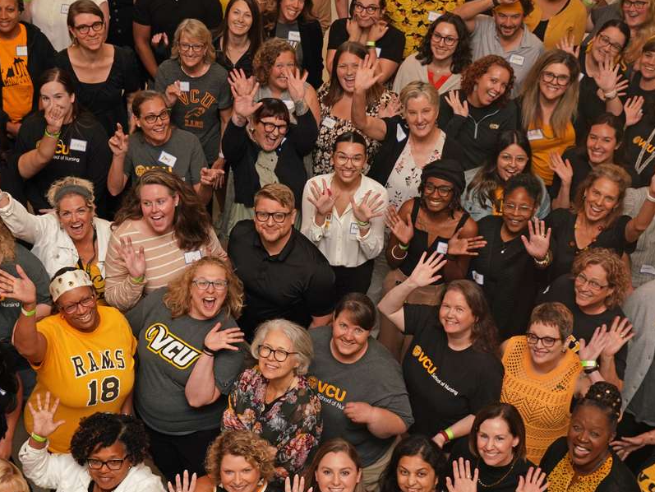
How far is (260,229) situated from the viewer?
16.5 feet

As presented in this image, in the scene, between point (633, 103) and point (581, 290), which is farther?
point (633, 103)

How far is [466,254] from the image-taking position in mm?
5256

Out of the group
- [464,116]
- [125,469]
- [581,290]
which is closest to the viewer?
[125,469]

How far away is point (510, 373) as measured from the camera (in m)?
4.77

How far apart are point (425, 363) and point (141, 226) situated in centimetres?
152

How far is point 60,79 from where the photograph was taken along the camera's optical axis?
565 cm

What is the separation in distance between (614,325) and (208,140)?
8.37 ft

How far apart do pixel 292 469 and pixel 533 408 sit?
107 centimetres

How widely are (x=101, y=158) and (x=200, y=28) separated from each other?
928 millimetres

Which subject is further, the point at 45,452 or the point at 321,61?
the point at 321,61

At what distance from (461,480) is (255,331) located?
4.67 ft

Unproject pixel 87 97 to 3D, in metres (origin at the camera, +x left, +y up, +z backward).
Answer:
(1.38, 0.85, -6.15)

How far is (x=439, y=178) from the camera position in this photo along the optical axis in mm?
5241

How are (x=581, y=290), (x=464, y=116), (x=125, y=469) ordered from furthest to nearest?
(x=464, y=116), (x=581, y=290), (x=125, y=469)

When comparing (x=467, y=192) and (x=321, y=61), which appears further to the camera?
(x=321, y=61)

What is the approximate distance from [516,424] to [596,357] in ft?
2.78

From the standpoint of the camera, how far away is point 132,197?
209 inches

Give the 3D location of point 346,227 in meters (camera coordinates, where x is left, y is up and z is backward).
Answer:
(-0.09, 0.09, -5.37)

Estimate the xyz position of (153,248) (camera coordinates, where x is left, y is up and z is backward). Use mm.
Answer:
(836, -10, -5147)

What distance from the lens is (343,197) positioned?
5.40 meters

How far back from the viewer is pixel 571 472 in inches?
171

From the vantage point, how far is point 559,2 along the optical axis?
707cm
